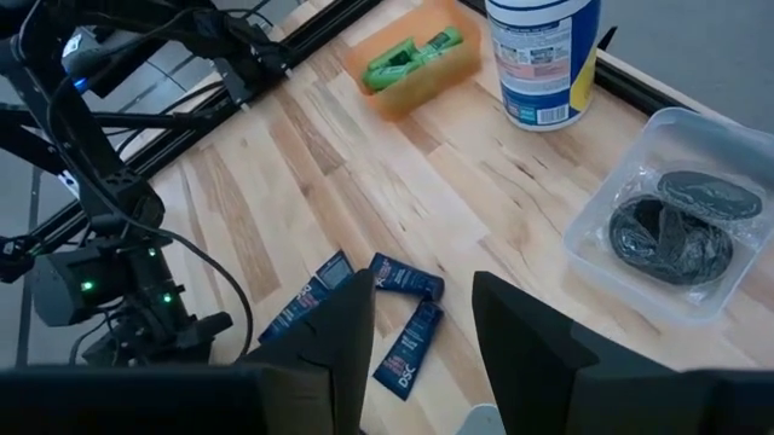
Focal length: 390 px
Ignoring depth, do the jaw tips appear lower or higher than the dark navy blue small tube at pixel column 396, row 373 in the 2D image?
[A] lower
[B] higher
B
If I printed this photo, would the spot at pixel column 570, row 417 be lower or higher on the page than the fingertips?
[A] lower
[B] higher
A
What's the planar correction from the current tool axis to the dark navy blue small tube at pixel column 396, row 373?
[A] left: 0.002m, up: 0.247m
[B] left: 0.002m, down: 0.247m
B
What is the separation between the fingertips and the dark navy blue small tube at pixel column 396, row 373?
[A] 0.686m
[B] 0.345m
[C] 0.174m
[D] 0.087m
B
